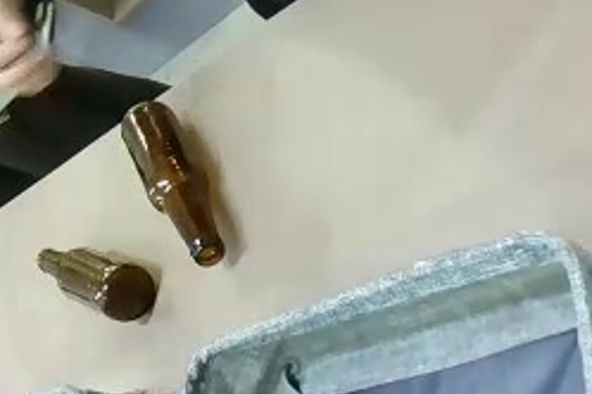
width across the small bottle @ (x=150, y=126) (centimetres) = 5.0
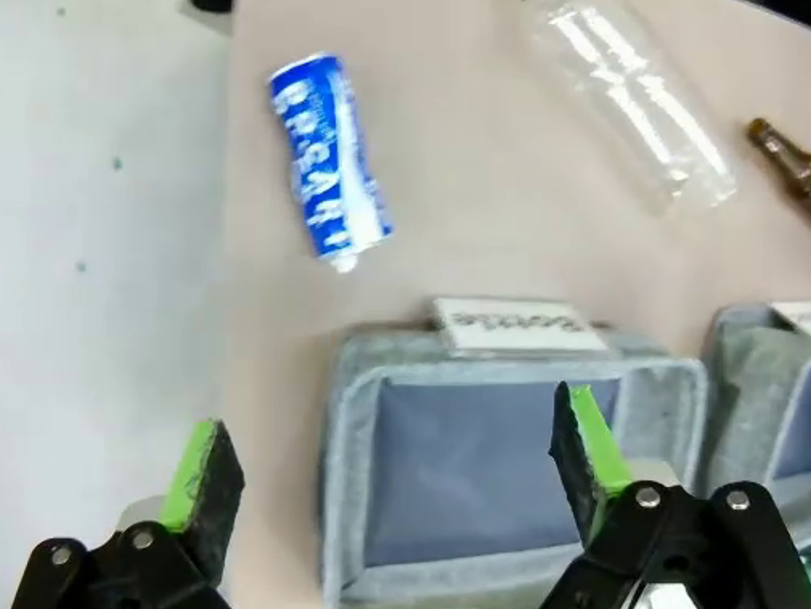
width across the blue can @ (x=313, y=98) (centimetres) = 5.0
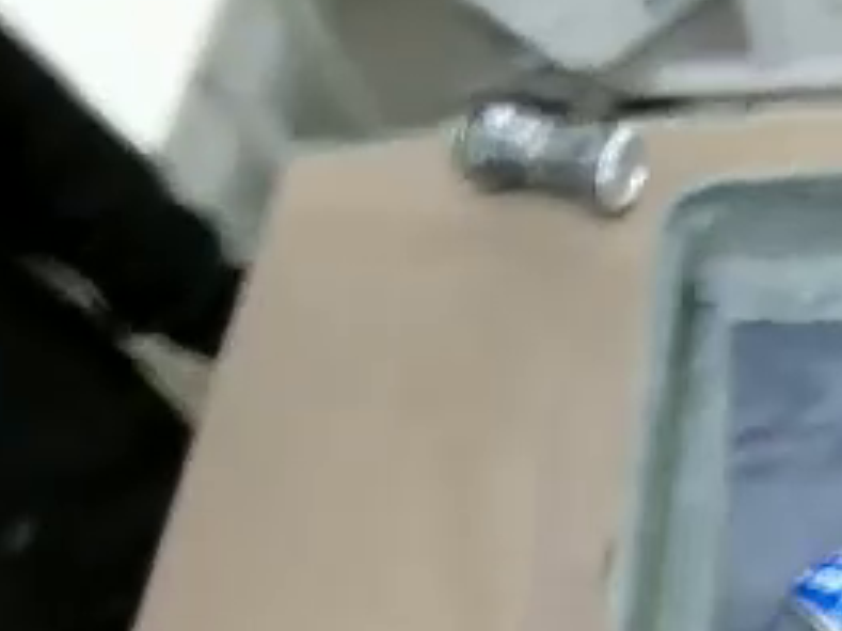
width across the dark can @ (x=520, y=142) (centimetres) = 5.1
